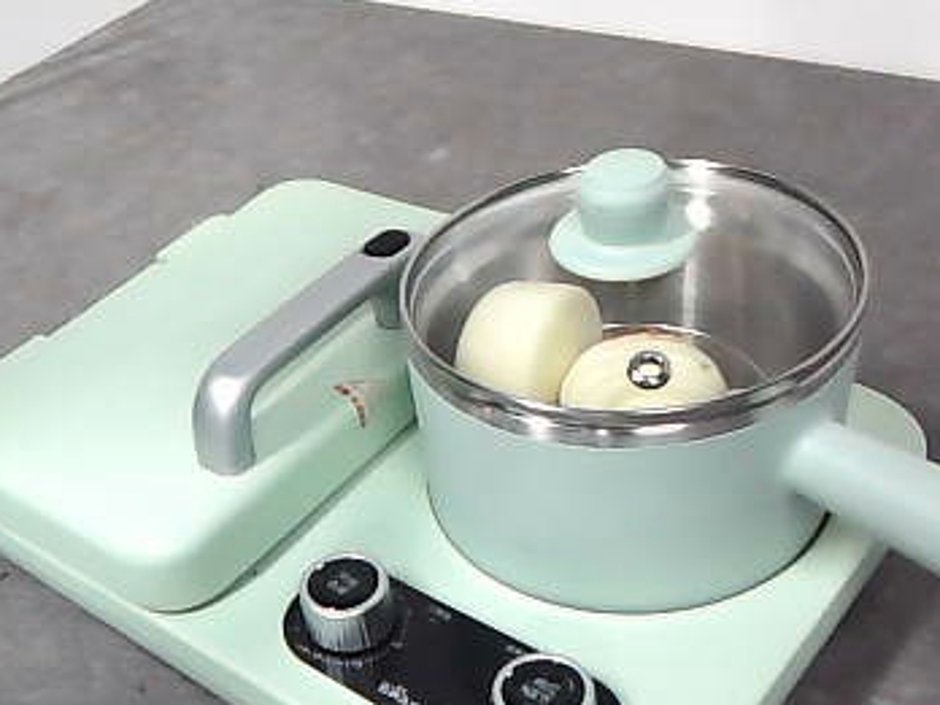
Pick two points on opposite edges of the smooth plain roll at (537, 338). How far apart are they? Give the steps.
Actual size ≈ 4.4 cm
Edge pixels: (469, 316), (581, 353)
Size in the image = √((581 − 469)² + (353 − 316)²) = 118 px
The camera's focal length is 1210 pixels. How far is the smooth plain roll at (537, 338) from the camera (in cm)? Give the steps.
Depth = focal length × actual size / size in the image = 1210 × 4.4 / 118 = 45.1 cm
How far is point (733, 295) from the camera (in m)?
0.462
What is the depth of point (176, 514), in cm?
46.3
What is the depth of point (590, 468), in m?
0.391
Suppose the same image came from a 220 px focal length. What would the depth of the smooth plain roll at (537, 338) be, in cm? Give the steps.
Depth = focal length × actual size / size in the image = 220 × 4.4 / 118 = 8.2 cm
